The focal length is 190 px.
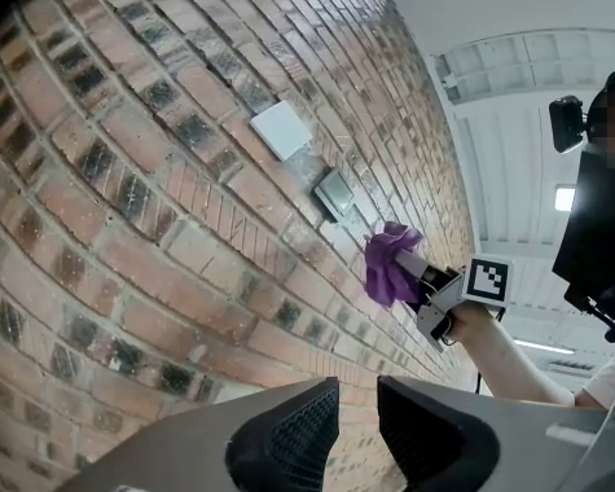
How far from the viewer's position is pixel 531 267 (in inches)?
49.88

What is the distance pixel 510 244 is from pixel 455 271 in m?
2.213

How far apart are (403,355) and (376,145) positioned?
73.2cm

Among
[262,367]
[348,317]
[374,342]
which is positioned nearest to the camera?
[262,367]

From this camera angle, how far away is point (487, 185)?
1226mm

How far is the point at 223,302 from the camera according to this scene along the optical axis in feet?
0.955

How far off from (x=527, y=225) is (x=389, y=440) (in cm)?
227.3

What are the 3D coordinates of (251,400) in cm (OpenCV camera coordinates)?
(-2.7, 6.5, 7.0)

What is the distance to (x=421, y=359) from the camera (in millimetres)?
716

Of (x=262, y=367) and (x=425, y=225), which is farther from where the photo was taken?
(x=425, y=225)

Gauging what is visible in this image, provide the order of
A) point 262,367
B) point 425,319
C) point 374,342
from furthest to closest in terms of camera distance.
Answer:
1. point 374,342
2. point 262,367
3. point 425,319

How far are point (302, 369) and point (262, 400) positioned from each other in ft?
1.145

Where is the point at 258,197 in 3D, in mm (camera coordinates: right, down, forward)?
(-81, -79, 324)

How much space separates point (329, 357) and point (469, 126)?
5.721ft

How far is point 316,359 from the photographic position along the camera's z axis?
0.384 meters

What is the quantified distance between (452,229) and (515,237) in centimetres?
132.7

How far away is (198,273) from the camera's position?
10.80 inches

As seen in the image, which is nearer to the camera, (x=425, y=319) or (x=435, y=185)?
(x=425, y=319)

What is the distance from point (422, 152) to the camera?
2.184 feet

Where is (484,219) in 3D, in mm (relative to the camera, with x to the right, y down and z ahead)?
(1711, -324, 1441)

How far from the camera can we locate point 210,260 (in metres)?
0.284

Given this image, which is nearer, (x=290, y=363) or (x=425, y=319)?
(x=425, y=319)

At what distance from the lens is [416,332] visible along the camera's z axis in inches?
26.07
